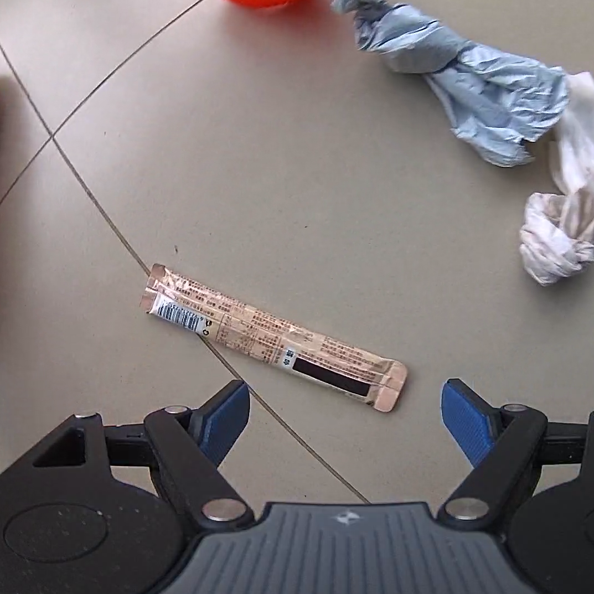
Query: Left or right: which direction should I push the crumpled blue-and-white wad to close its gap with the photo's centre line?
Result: Left.
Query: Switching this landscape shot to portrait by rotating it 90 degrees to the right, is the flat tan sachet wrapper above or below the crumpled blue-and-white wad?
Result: Above.
